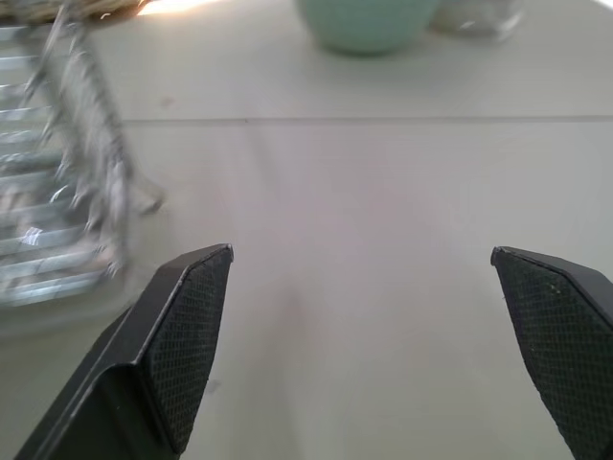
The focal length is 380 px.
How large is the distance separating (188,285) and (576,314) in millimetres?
71

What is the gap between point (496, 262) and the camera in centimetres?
10.0

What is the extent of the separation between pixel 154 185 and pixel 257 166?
54 millimetres

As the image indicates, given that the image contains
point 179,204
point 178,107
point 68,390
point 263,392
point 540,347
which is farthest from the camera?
point 178,107

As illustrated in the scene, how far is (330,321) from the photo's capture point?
13.6cm

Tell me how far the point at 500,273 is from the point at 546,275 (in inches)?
0.88

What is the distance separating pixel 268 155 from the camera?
0.214 meters

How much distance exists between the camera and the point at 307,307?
5.47 inches

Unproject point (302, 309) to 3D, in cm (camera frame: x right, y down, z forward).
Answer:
(0.0, 2.9, 13.8)

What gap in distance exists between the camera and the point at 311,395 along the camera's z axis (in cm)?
11.6

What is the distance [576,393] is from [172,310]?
73 millimetres

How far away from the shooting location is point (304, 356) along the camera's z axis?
125 millimetres

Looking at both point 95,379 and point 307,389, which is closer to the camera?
point 95,379

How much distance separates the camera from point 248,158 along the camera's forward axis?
212mm

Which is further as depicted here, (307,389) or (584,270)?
(307,389)

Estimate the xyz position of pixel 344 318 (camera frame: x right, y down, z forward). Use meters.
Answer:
(0.015, 0.032, 0.137)

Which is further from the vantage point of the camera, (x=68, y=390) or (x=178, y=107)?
(x=178, y=107)

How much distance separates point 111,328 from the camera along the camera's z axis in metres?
0.062

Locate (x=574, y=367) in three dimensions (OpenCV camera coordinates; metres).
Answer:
(0.049, 0.025, 0.068)

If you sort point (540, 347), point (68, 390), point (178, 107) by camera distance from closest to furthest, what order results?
point (68, 390), point (540, 347), point (178, 107)

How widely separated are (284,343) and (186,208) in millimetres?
88

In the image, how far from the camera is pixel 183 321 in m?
0.069
